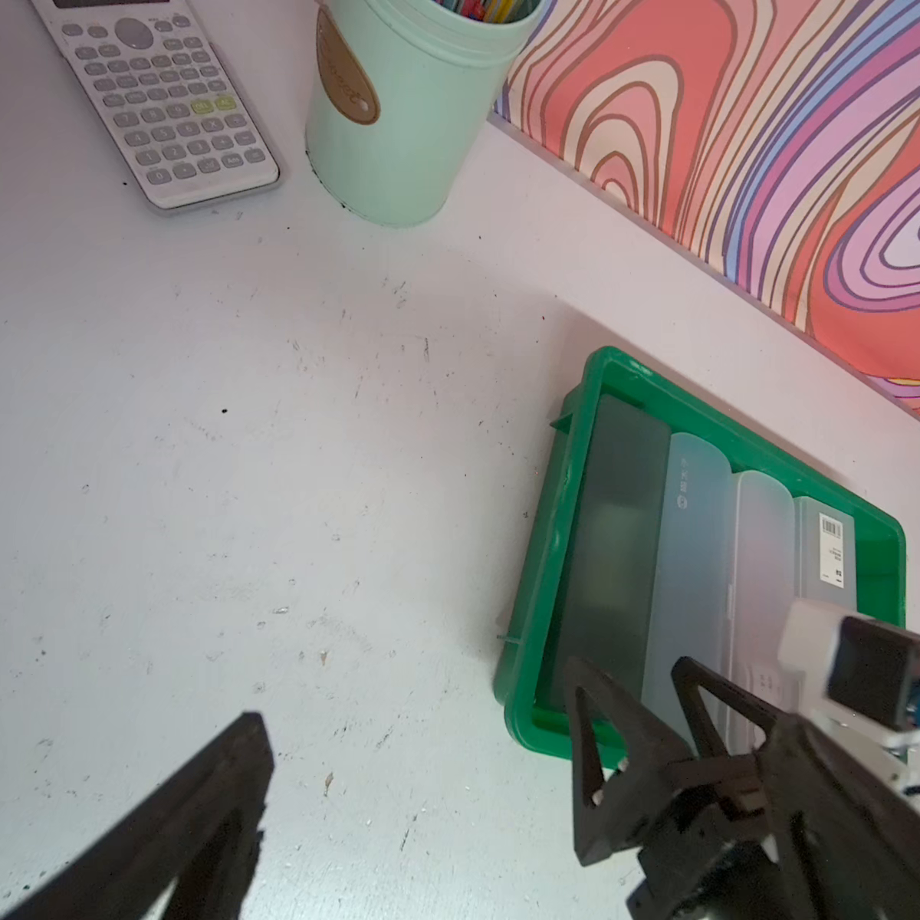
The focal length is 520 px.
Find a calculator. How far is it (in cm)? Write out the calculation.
Pixel: (142, 59)
Edge pixels: (103, 121), (219, 54)
Span in the image = √((219 - 103)² + (121 - 54)²) = 134 px
True span ≈ 8.2 cm
Depth = focal length × true span / span in the image = 520 × 8.2 / 134 = 31.8 cm
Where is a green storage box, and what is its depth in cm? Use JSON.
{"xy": [618, 375], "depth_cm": 37.4}
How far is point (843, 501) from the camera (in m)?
0.461
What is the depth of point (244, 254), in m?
0.324
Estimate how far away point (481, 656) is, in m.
0.340
